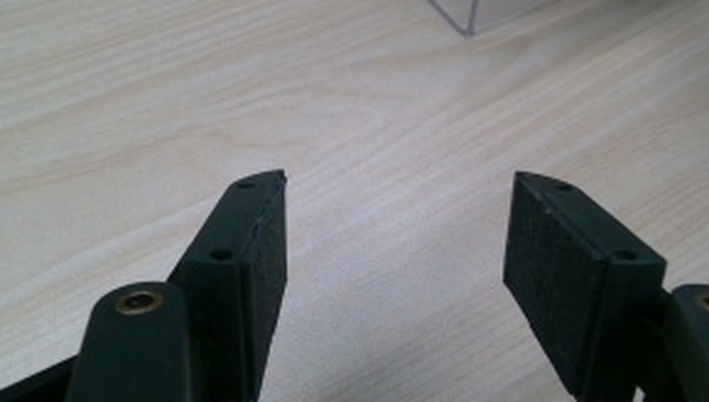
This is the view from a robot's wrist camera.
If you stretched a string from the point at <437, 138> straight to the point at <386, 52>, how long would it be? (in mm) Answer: The point at <386, 52> lies at a distance from the point at <437, 138> of about 45 millimeters.
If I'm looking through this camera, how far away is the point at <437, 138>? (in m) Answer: In this image, the depth of the point at <437, 138> is roughly 0.178 meters.
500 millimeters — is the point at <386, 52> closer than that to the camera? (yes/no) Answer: yes
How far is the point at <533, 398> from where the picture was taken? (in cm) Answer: The camera is separated from the point at <533, 398> by 13.1 centimeters.
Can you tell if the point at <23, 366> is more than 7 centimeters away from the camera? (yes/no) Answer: yes
